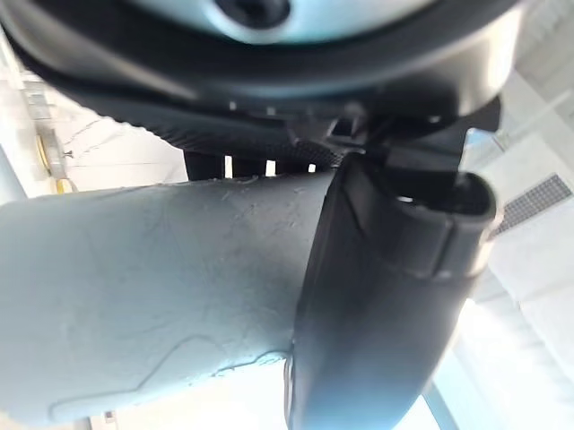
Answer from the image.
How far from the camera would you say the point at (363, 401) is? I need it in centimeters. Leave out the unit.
6.8
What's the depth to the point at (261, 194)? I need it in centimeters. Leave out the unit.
9.6
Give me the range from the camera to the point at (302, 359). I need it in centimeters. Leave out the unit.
7.4
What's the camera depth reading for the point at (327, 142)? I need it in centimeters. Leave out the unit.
6.4
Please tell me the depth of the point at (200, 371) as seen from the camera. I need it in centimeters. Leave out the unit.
7.5
